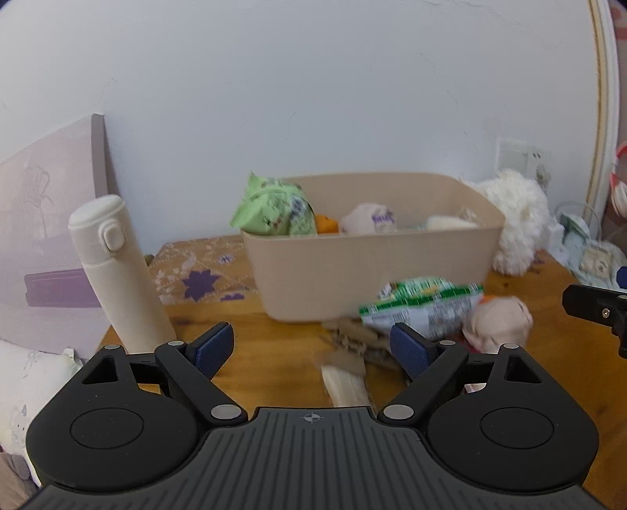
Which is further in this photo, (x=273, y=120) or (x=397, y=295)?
(x=273, y=120)

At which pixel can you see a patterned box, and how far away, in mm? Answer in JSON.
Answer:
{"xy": [200, 271], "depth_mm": 440}

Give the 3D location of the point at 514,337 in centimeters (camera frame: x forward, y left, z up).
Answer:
(21.1, -18.3, -7.2)

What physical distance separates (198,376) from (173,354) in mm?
17

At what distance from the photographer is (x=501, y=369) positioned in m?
0.07

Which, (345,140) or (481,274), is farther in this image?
(345,140)

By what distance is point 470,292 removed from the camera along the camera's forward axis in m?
0.21

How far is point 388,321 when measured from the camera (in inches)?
9.12

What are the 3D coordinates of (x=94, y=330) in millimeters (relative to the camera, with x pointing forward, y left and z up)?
(516, 499, -165)

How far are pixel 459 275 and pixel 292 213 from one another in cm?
18.8

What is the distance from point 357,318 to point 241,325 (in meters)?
0.14

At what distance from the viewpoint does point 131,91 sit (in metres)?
0.39

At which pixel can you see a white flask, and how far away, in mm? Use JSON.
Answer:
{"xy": [117, 271], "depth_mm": 217}

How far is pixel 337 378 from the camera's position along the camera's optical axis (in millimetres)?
237

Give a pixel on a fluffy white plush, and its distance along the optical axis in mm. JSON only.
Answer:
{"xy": [513, 220], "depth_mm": 333}

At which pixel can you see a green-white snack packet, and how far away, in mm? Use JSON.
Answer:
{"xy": [423, 306], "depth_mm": 224}

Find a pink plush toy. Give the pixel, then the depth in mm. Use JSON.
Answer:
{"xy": [497, 322], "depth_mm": 218}

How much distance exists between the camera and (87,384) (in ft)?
0.19

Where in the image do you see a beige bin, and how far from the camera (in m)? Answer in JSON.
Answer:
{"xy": [372, 275], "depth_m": 0.274}

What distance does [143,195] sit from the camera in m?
0.50

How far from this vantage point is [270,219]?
0.28 m

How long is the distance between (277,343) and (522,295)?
1.101 ft

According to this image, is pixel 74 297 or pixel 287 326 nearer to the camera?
pixel 287 326
